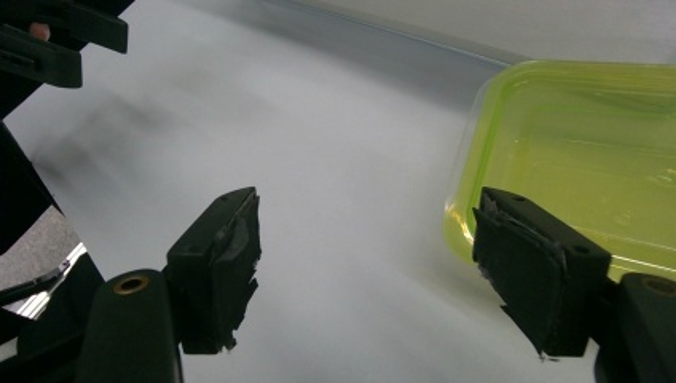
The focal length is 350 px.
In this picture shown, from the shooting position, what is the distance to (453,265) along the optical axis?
0.641 ft

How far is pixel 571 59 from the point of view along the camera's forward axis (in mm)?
213

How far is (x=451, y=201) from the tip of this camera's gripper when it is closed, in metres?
0.063

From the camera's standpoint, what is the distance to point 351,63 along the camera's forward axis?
0.291 metres

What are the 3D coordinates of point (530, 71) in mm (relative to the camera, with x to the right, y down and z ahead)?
(98, -61, 175)

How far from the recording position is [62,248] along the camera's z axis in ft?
4.102

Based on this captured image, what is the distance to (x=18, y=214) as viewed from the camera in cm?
106.0

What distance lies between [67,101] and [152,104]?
145 mm

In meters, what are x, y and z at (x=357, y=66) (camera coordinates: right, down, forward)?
(0.017, -0.103, 0.287)

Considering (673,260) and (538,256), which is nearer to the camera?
(538,256)

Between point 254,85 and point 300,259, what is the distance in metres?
0.177

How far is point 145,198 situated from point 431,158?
23.8 centimetres

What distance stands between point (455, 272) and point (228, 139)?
0.689 ft

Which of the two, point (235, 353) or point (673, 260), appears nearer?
point (673, 260)

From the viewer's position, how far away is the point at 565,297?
2.68 inches

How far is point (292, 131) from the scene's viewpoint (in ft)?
0.911

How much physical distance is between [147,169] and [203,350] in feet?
0.936

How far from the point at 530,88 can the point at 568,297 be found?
0.141 metres

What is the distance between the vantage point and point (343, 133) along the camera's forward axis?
0.261m

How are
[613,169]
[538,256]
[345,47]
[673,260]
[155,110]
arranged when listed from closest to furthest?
[538,256]
[673,260]
[613,169]
[345,47]
[155,110]

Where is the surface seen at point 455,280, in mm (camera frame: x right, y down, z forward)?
(65, 49, 191)

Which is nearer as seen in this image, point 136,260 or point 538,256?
point 538,256

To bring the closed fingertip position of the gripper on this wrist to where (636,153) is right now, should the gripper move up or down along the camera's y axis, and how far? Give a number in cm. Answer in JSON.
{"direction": "up", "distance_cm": 2.7}

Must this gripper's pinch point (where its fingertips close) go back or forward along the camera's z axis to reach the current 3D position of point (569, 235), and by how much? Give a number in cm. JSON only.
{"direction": "back", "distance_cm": 3.9}

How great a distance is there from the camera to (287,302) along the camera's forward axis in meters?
0.217

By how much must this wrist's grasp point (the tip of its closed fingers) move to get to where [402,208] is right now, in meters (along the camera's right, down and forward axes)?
(0.032, 0.004, 0.107)

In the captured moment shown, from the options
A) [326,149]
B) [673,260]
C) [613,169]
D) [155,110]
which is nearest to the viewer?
[673,260]
